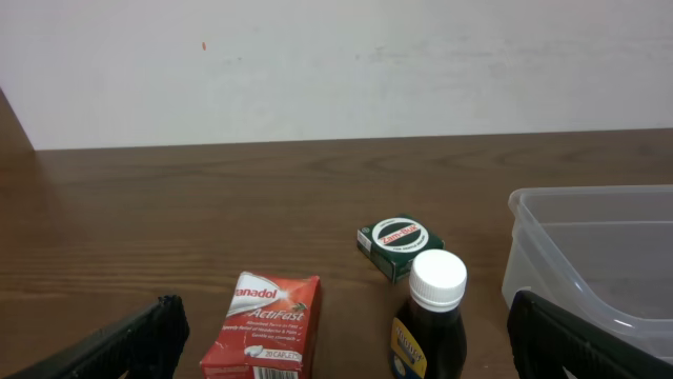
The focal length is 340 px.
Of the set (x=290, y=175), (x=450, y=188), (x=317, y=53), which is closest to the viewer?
(x=450, y=188)

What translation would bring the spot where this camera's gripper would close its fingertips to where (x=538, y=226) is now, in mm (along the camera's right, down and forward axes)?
(137, -9, 136)

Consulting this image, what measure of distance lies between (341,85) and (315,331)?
42.2 centimetres

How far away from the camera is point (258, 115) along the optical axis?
0.611 meters

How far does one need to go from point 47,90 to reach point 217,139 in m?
0.304

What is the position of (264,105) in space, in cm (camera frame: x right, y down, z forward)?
(-13.2, -14.9, 60.2)

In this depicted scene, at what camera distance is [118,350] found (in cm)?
6.8

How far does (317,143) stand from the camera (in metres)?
0.619

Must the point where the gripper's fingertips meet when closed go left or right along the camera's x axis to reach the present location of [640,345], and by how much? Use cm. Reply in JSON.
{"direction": "right", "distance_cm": 15.0}

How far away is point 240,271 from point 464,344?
228 millimetres

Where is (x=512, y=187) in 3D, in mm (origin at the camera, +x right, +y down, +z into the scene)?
(236, -3, 463)

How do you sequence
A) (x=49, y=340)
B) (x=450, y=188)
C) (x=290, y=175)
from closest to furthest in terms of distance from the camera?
(x=49, y=340), (x=450, y=188), (x=290, y=175)

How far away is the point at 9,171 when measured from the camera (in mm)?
579

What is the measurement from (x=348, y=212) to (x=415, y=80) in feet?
0.911

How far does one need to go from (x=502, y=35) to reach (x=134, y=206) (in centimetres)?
60.2

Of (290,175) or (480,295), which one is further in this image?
(290,175)

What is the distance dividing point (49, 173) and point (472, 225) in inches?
26.33

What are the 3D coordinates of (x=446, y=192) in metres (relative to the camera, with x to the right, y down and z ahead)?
(0.145, 0.003, 0.462)

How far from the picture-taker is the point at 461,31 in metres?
0.530

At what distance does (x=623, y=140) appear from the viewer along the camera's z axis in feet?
1.905

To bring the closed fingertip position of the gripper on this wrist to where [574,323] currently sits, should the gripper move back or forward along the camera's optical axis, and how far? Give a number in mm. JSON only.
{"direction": "back", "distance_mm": 23}

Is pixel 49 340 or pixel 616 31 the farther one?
pixel 616 31

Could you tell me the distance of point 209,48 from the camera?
0.558 m

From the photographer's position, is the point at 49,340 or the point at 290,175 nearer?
the point at 49,340

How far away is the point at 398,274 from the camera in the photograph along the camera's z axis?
0.325 meters

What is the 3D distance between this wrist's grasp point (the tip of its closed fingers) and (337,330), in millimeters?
208

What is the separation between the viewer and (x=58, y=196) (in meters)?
0.497
